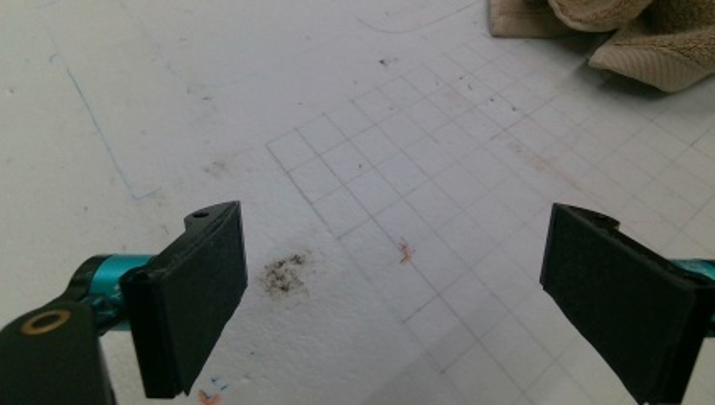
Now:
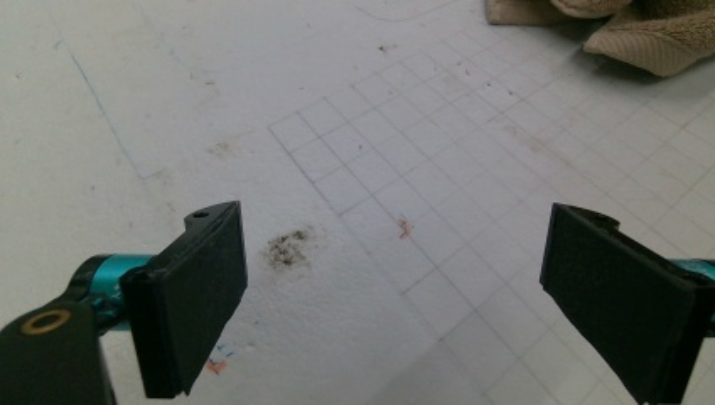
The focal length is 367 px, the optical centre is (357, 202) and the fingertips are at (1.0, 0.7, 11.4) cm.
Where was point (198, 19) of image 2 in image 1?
[195, 31]
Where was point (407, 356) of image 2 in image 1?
[407, 390]
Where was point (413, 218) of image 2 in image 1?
[414, 242]
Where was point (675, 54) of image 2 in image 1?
[682, 70]
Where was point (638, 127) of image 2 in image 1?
[644, 145]
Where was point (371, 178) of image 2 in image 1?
[371, 199]
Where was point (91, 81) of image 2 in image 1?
[86, 96]
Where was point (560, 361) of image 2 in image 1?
[565, 396]
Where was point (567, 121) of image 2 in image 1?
[572, 139]
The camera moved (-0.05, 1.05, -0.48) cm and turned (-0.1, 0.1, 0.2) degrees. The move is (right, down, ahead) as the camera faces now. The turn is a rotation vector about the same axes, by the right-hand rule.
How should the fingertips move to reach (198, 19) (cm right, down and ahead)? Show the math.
Same point in image 1: (195, 31)
Lens distortion: small
Corrected for the turn = (195, 31) rotated by (0.1, -0.1, -0.2) degrees = (194, 31)
Parallax in y = 31 - 19 = 12 px
Pixels from centre = 31 - 202 = -171 px
Depth = (focal length * move down - pixels from centre * move ahead) / parallax = (367 * 1.05 - (-171) * (-0.48)) / 12 = (385.35 - 82.08) / 12 = 303.27 / 12 = 25.3 cm
Right of the camera ≈ -11.1 cm
Down from the camera ≈ -12.8 cm
Offset = (right, down, depth) - fingertips = (-11.1, -12.8, 25.3) - (1.0, 0.7, 11.4) = (-12.1, -13.5, 13.9) cm
Between the fingers? no
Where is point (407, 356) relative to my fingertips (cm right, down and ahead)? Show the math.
Same point in image 1: (407, 390)
Lens distortion: small
Corrected for the turn = (407, 390) rotated by (0.1, -0.1, -0.2) degrees = (407, 389)
Parallax in y = 389 - 356 = 33 px
Pixels from centre = 389 - 202 = 187 px
Depth = (focal length * move down - pixels from centre * move ahead) / parallax = (367 * 1.05 - 187 * (-0.48)) / 33 = (385.35 - (-89.76)) / 33 = 475.11 / 33 = 14.4 cm
Right of the camera = (x - centre x) * depth / focal length = (407 - 357) * 14.4 / 367 = 2.0 cm
Down from the camera = (y - centre y) * depth / focal length = (356 - 202) * 14.4 / 367 = 6.0 cm
Offset = (right, down, depth) - fingertips = (2.0, 6.0, 14.4) - (1.0, 0.7, 11.4) = (1.0, 5.3, 3.0) cm
Between the fingers? no
